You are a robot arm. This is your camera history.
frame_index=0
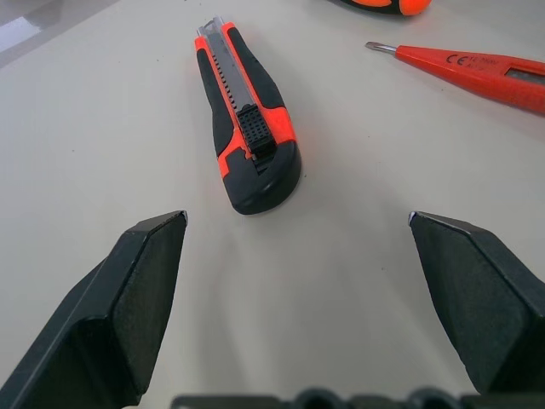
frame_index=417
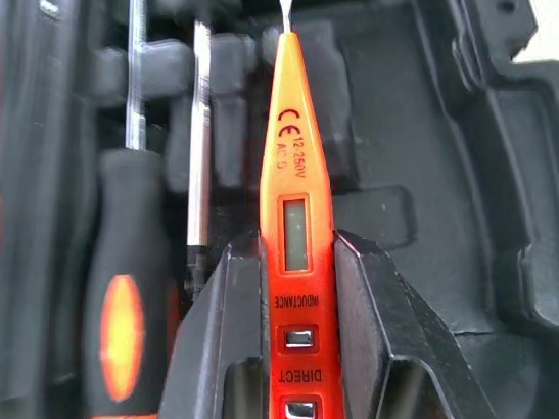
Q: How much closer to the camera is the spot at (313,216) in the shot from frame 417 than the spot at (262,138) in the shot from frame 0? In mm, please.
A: 49 millimetres
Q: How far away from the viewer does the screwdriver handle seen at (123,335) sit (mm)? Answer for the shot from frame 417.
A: 100 millimetres
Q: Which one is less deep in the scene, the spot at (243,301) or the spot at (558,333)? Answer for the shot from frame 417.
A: the spot at (243,301)
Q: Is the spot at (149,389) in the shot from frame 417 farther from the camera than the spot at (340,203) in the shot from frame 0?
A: nope
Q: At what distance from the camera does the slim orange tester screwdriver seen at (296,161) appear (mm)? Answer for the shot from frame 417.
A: 97 millimetres
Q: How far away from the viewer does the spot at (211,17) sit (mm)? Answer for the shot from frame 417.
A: 135 millimetres
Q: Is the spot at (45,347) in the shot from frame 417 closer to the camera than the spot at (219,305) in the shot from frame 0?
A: yep
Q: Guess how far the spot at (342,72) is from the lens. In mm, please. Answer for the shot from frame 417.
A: 121 millimetres
